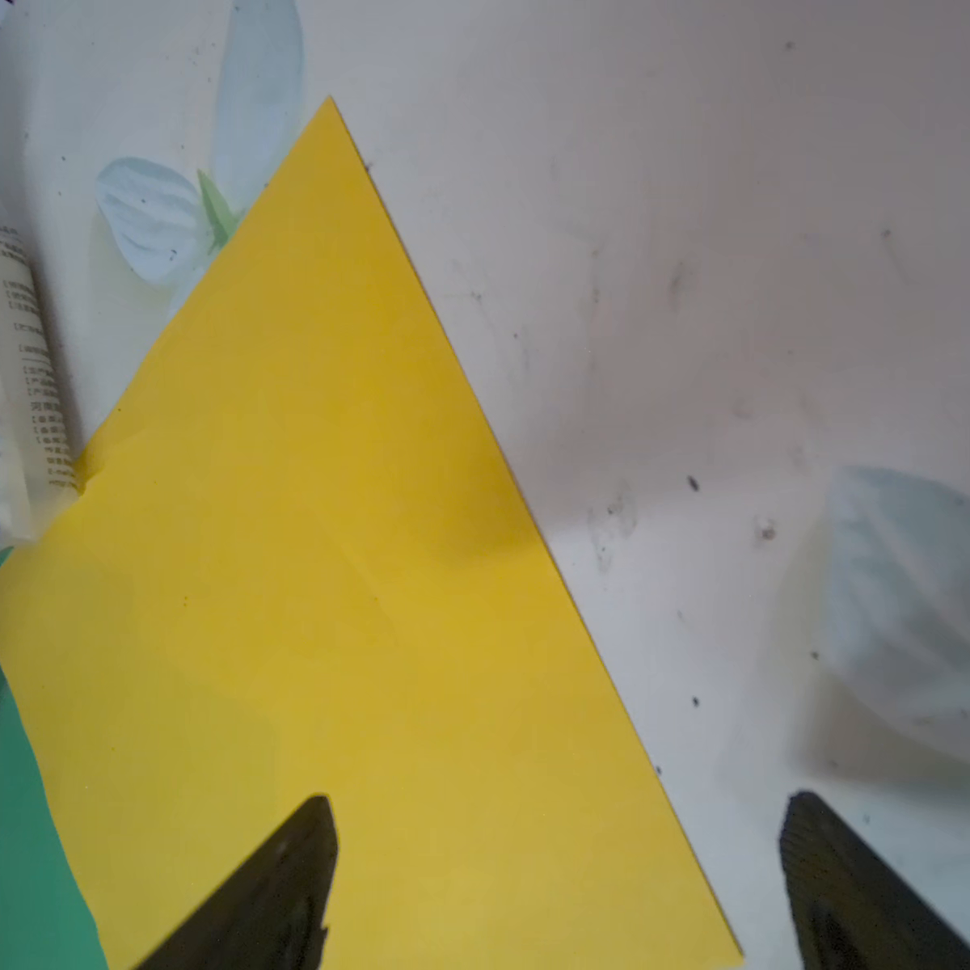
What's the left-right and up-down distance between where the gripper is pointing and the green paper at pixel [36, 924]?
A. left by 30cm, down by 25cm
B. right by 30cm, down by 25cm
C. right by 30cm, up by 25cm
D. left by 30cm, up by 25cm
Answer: A
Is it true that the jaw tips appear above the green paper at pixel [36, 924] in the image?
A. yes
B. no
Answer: A
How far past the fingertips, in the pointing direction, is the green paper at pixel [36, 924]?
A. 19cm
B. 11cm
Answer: B
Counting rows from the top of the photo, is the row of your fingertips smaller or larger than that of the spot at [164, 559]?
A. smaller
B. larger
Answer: B
